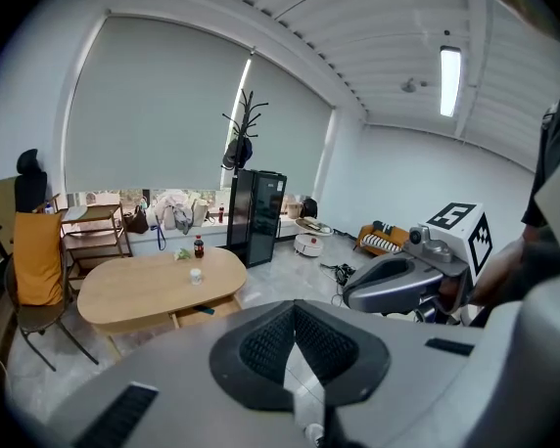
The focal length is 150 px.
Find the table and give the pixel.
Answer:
(142, 291)

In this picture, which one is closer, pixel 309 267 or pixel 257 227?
pixel 257 227

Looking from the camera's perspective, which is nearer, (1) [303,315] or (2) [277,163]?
(1) [303,315]

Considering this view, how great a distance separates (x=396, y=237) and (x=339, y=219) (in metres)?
1.326

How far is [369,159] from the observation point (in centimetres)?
272.9

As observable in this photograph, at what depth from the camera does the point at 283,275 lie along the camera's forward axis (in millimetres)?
1635

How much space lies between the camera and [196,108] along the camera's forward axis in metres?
1.184

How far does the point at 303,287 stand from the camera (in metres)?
1.500

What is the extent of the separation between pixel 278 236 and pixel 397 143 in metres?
3.018

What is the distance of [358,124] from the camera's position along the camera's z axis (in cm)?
257.9

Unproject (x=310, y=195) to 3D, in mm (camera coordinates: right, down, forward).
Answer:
(582, -551, 2732)

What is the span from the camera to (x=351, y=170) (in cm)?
297.2

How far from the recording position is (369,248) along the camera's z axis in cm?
233.7

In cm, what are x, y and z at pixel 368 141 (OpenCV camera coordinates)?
(192.7, -183.8, 268.4)

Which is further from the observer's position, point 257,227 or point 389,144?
point 389,144

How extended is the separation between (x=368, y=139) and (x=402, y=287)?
3.693 meters

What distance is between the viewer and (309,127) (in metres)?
2.106

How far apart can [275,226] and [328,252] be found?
1148 millimetres
